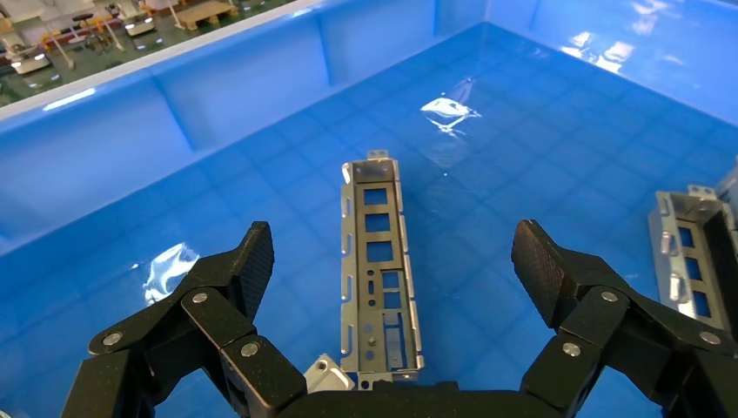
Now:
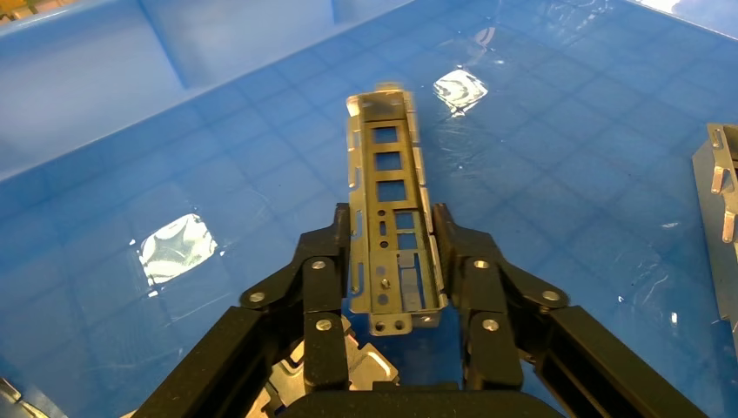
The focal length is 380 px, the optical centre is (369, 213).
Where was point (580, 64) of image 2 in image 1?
[550, 125]
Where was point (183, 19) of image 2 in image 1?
[192, 93]
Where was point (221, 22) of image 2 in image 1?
[226, 92]
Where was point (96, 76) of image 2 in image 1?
[112, 146]
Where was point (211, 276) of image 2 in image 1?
hidden
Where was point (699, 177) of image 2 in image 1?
[653, 236]
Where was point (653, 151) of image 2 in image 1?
[614, 211]
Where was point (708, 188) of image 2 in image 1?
[659, 249]
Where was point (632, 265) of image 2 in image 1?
hidden
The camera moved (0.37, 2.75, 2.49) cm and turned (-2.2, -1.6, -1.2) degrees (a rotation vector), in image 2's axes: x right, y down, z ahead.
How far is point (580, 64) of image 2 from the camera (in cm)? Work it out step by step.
Match in image 1: (550, 125)
Lens distortion: small
With the camera's turn undone = (550, 125) rotated by (2.2, 1.6, 1.2) degrees = (567, 112)
Disparity in y = 112 - 64 = 48 px
Pixels from centre = 112 - 213 = -101 px
Depth = (focal length × move down - pixels from centre × move ahead) / disparity = (380 × 2.75 - (-101) × 2.49) / 48 = (1045 - (-251.49)) / 48 = 1296.49 / 48 = 27.0 cm
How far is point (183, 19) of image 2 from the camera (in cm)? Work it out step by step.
Match in image 1: (192, 93)
Lens distortion: small
With the camera's turn undone = (192, 93) rotated by (2.2, 1.6, 1.2) degrees = (205, 75)
Disparity in y = 75 - 19 = 56 px
Pixels from centre = 75 - 213 = -138 px
Depth = (focal length × move down - pixels from centre × move ahead) / disparity = (380 × 2.75 - (-138) × 2.49) / 56 = (1045 - (-343.62)) / 56 = 1388.62 / 56 = 24.8 cm
